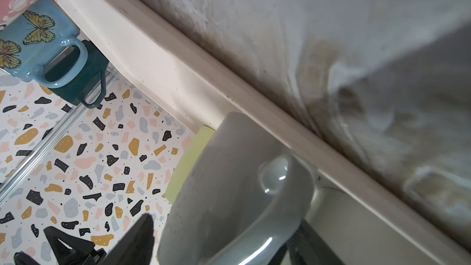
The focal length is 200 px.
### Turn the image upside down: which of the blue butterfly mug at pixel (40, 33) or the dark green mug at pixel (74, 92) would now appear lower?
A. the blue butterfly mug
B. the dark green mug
A

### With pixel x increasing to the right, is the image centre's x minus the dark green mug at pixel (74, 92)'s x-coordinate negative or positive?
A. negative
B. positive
B

